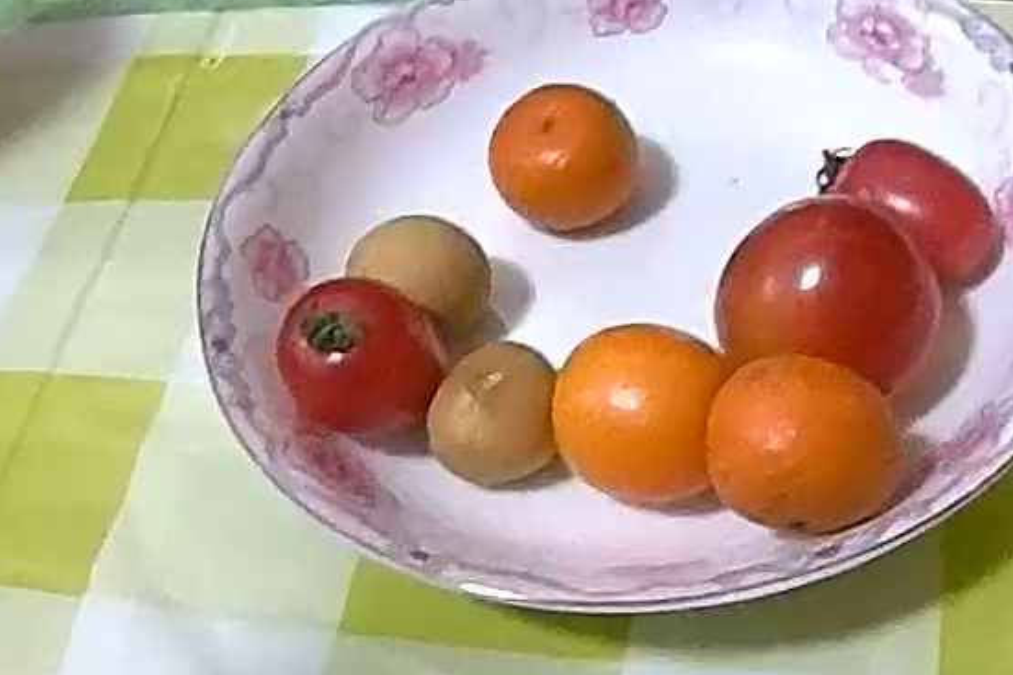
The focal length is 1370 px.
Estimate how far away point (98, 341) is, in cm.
31.2
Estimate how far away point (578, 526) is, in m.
0.25
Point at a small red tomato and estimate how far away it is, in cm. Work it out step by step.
Pixel: (363, 359)
Endpoints: (276, 355), (445, 355)
Span in pixels = 445 - 276 = 169 px
True span ≈ 3.1 cm
Distance from the camera = focal length · true span / span in pixels = 1370 · 3.1 / 169 = 25.1 cm
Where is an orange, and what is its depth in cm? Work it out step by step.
Pixel: (629, 400)
Endpoints: (620, 497), (649, 324)
Span in pixels = √((649 - 620)² + (497 - 324)²) = 175 px
True span ≈ 3.1 cm
Distance from the camera = focal length · true span / span in pixels = 1370 · 3.1 / 175 = 24.3 cm
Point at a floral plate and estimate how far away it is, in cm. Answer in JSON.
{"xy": [751, 59], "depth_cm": 31.4}
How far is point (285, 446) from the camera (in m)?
0.25
